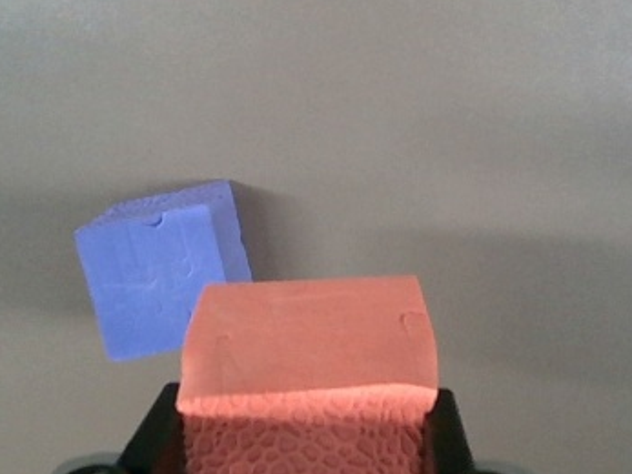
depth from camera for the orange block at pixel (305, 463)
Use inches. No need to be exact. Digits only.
6
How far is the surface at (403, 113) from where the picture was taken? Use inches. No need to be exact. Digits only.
13
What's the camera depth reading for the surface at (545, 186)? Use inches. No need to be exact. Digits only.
14
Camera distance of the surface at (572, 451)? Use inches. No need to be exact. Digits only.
15
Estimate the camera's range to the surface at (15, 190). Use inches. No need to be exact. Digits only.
14
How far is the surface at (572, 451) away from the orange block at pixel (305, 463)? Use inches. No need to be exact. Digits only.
11
